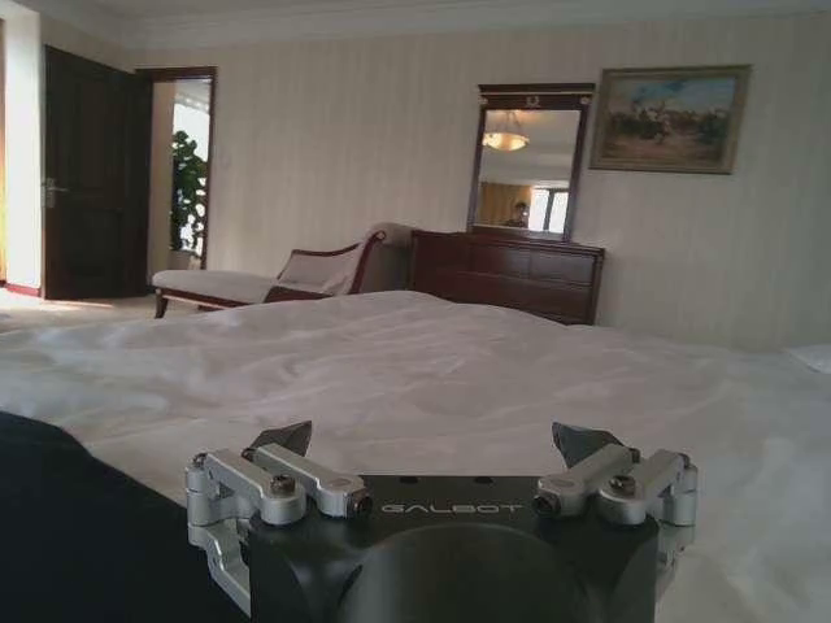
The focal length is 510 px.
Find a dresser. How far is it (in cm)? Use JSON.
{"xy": [543, 278], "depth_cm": 296.3}
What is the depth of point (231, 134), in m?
4.26
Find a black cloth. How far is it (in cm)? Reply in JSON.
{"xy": [96, 550], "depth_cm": 24.2}
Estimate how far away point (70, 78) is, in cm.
397.7
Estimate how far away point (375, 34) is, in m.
3.70
